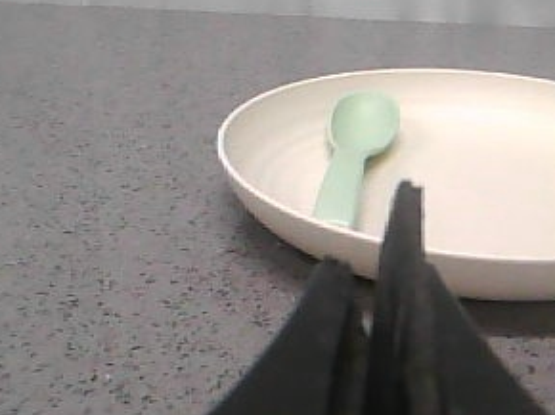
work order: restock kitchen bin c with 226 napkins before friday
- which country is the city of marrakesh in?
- morocco
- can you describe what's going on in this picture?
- a shallow cream-colored dish sits on a speckled grey surface, with a pale green spoon resting inside it. the dark tips of a gripper poke in from the bottom of the frame.
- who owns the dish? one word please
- unknown
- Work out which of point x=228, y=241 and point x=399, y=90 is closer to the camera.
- point x=228, y=241
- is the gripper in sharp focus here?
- no, the gripper looks blurry up close.
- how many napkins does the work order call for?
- 226 napkins
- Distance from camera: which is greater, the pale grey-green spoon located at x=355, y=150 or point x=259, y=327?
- the pale grey-green spoon located at x=355, y=150
